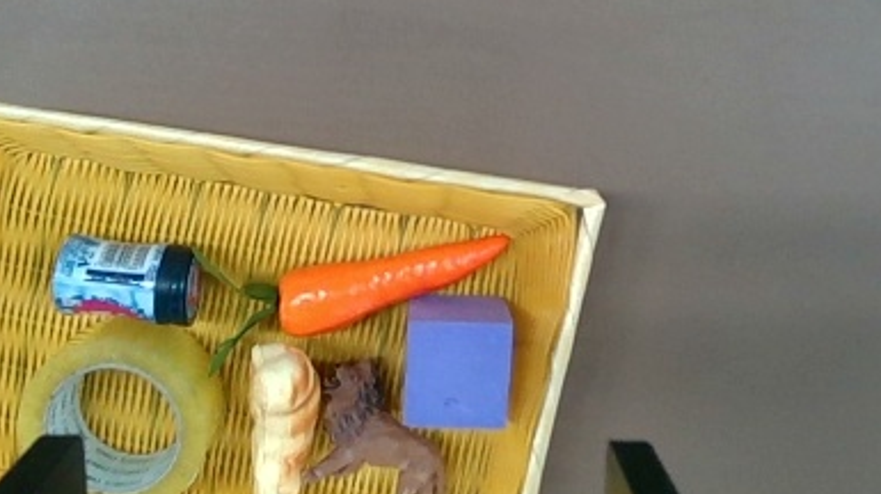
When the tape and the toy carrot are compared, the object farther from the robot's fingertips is the tape.
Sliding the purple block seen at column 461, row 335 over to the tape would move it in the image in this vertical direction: down.
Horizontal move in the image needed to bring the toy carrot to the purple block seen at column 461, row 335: right.
